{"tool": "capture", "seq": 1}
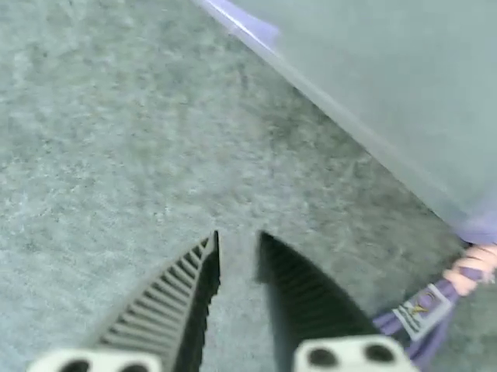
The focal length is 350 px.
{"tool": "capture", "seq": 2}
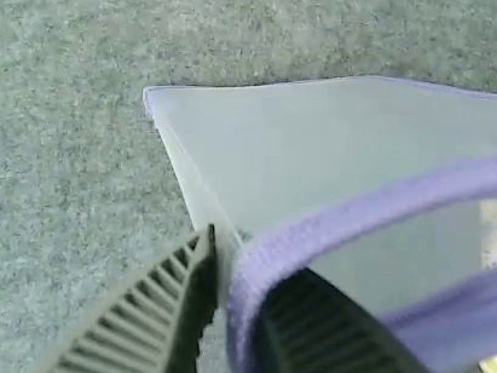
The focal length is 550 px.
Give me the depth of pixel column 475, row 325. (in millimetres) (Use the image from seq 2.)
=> 150
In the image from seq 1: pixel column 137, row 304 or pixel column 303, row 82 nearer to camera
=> pixel column 137, row 304
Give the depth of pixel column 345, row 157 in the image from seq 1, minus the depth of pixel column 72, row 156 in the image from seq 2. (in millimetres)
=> -95
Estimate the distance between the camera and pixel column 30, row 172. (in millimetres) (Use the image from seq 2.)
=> 271
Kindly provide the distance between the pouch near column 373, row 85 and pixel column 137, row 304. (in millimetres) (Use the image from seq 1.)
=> 152
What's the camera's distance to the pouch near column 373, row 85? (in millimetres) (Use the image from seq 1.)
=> 180
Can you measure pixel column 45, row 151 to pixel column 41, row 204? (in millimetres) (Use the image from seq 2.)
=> 27
